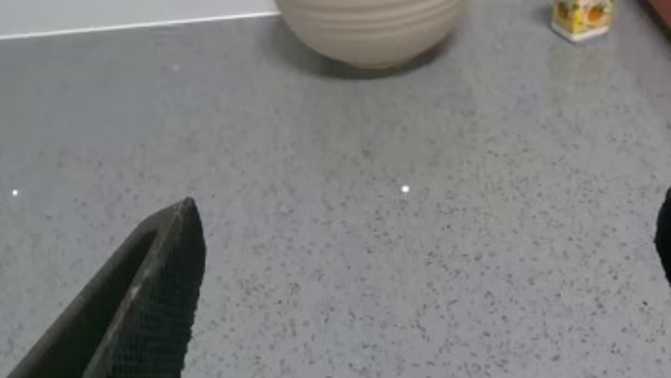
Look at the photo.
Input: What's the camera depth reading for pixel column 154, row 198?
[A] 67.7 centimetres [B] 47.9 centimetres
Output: B
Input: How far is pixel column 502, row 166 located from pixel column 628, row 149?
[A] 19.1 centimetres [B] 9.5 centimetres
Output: B
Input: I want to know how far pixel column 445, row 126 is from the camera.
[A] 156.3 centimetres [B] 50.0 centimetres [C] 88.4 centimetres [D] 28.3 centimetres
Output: B
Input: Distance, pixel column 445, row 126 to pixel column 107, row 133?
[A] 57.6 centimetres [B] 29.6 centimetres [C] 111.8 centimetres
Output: B
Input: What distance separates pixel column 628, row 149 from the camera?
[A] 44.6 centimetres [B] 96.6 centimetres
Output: A
